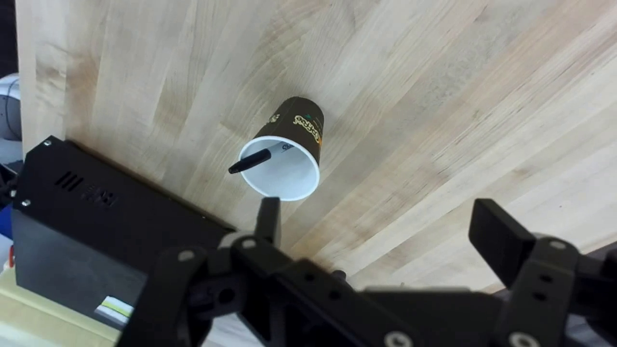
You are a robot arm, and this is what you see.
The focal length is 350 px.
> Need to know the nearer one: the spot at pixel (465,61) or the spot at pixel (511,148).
the spot at pixel (465,61)
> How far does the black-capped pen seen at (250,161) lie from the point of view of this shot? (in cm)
roughly 37.1 cm
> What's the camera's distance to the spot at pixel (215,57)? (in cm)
roughly 42.6 cm
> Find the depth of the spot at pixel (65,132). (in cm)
roughly 57.2 cm
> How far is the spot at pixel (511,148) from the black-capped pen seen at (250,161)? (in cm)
roughly 30.8 cm
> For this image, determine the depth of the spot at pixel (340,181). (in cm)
roughly 51.7 cm
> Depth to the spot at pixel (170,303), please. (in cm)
roughly 8.7 cm
